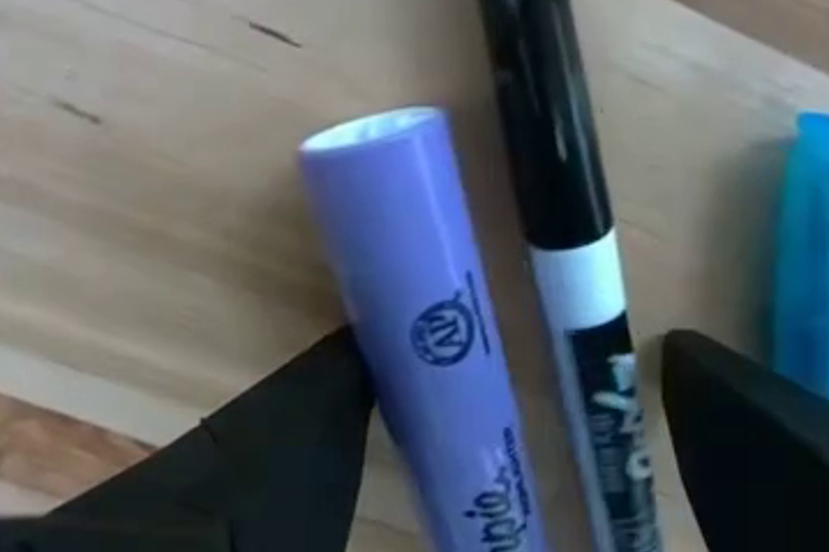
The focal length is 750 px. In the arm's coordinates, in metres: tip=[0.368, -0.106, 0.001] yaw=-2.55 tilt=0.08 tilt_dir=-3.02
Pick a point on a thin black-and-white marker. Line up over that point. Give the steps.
Thin black-and-white marker: at (557, 211)
Spot straight below the gripper: (526, 369)
Offset right in the image ≈ 0.001 m
Offset up in the image ≈ 0.028 m
Image right, in the arm's axes = (cos(yaw), sin(yaw)) = (cos(-2.55), sin(-2.55)) = (-0.830, -0.558)
Image up, in the arm's axes = (-sin(yaw), cos(yaw)) = (0.558, -0.830)
Move = offset right × image right + offset up × image up = 0.001 × (-0.830, -0.558) + 0.028 × (0.558, -0.830) = (0.015, -0.024) m
Target = tip + move = (0.368, -0.106) + (0.015, -0.024) = (0.383, -0.130) m
Distance to move = √(0.015² + (-0.024)²) = 0.028 m
Lined up to begin with (within 0.02 m)? 0.028 ≥ 0.02, so no
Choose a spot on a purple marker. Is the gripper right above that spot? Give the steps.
Purple marker: at (432, 398)
Spot straight below the gripper: (526, 369)
Offset right in the image ≈ -0.014 m
Offset up in the image ≈ 0.006 m, ignoring height (the point only appears below the landing spot because of the viewpoint)
Image right, in the arm's axes = (cos(yaw), sin(yaw)) = (cos(-2.55), sin(-2.55)) = (-0.830, -0.558)
Image up, in the arm's axes = (-sin(yaw), cos(yaw)) = (0.558, -0.830)
Move = offset right × image right + offset up × image up = -0.014 × (-0.830, -0.558) + 0.006 × (0.558, -0.830) = (0.015, 0.003) m
Target = tip + move = (0.368, -0.106) + (0.015, 0.003) = (0.383, -0.103) m
Distance to move = √(0.015² + 0.003²) = 0.015 m
Lined up (within 0.02 m)? 0.015 < 0.02, so yes
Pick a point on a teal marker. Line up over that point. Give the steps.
Teal marker: at (827, 269)
Spot straight below the gripper: (526, 369)
Offset right in the image ≈ 0.036 m
Offset up in the image ≈ 0.021 m
Image right, in the arm's axes = (cos(yaw), sin(yaw)) = (cos(-2.55), sin(-2.55)) = (-0.830, -0.558)
Image up, in the arm's axes = (-sin(yaw), cos(yaw)) = (0.558, -0.830)
Move = offset right × image right + offset up × image up = 0.036 × (-0.830, -0.558) + 0.021 × (0.558, -0.830) = (-0.018, -0.038) m
Target = tip + move = (0.368, -0.106) + (-0.018, -0.038) = (0.350, -0.144) m
Distance to move = √((-0.018)² + (-0.038)²) = 0.042 m
Lined up to begin with (within 0.02 m)? 0.042 ≥ 0.02, so no
